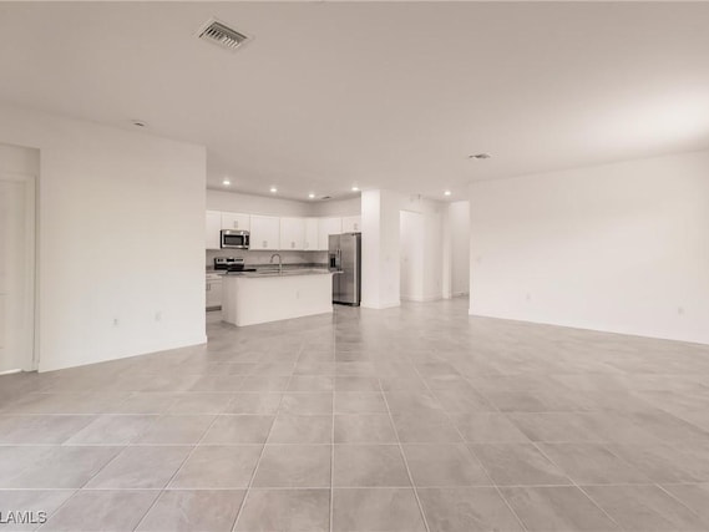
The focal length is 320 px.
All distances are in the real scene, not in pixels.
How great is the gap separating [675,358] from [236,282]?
660cm

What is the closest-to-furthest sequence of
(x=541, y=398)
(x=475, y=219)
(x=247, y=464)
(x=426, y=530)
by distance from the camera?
(x=426, y=530), (x=247, y=464), (x=541, y=398), (x=475, y=219)

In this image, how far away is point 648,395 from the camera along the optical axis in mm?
2951

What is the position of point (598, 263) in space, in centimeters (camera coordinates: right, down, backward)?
(426, -5, -559)

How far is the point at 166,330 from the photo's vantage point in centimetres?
438

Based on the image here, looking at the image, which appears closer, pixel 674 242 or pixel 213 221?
pixel 674 242

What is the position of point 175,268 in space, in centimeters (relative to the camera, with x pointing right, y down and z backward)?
(-244, 3, -444)

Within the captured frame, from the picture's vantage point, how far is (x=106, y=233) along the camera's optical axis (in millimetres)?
3919

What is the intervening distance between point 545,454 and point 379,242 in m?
5.94

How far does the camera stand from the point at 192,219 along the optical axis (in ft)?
15.1

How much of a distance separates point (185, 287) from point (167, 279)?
0.81ft

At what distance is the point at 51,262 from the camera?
3588 mm

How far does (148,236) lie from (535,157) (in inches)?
227

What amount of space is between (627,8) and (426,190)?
235 inches

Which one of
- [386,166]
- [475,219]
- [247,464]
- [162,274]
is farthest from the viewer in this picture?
[475,219]

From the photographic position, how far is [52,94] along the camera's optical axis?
3139 mm

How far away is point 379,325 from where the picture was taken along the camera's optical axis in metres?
5.96

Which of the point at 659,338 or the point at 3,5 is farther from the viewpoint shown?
the point at 659,338

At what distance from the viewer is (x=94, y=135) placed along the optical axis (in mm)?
3839

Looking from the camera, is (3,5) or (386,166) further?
(386,166)

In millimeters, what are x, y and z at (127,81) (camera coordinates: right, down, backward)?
(-2018, -1644, -2912)

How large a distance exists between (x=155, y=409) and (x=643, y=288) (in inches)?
270

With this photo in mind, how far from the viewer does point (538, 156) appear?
16.6 ft
